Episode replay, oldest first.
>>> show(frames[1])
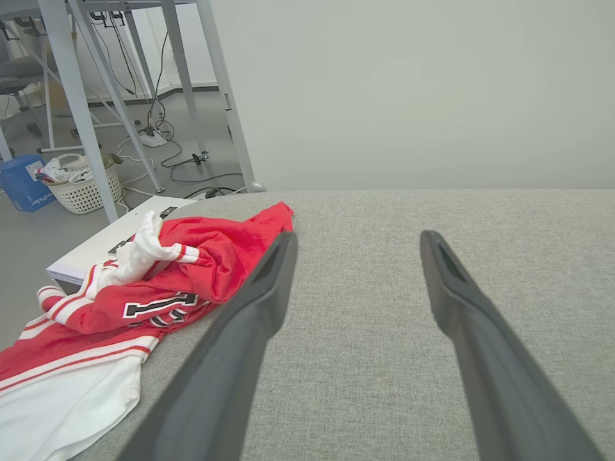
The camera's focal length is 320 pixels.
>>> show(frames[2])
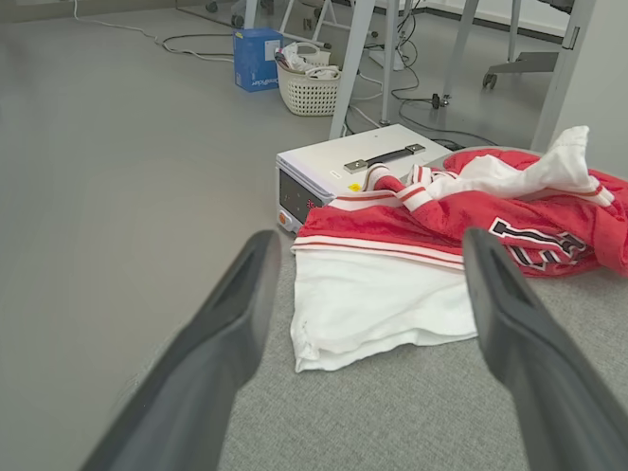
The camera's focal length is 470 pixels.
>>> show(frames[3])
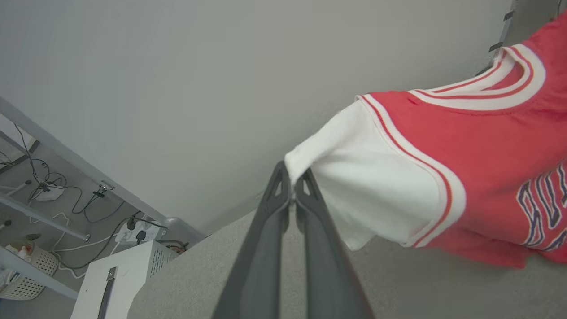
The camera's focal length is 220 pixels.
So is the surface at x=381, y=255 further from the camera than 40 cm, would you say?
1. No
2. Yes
1.
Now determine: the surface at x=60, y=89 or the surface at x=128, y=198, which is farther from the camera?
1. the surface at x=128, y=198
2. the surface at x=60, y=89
1.
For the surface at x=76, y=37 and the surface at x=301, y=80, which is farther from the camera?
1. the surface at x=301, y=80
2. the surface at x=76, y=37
1.
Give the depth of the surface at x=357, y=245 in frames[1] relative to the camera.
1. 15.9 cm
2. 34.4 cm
2.
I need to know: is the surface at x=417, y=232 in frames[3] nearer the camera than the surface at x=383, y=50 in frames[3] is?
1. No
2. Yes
2.
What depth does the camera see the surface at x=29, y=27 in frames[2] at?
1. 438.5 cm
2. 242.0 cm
2.
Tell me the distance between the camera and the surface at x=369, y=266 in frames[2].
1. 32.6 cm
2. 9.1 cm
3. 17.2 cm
1.
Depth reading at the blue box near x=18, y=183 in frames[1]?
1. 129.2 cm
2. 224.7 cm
1.
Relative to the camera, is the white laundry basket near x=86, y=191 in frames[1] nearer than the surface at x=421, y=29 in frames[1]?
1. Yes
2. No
2.
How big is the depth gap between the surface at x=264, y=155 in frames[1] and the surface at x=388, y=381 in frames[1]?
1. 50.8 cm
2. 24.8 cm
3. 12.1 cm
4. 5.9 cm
1.
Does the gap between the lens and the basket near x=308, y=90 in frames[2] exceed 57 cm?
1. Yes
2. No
1.
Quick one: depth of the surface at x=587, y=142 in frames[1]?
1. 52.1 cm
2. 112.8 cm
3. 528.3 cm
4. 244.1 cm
1.
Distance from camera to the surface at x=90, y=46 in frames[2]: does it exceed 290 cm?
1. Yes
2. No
2.
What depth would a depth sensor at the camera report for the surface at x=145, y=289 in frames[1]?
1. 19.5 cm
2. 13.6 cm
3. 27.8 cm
3.
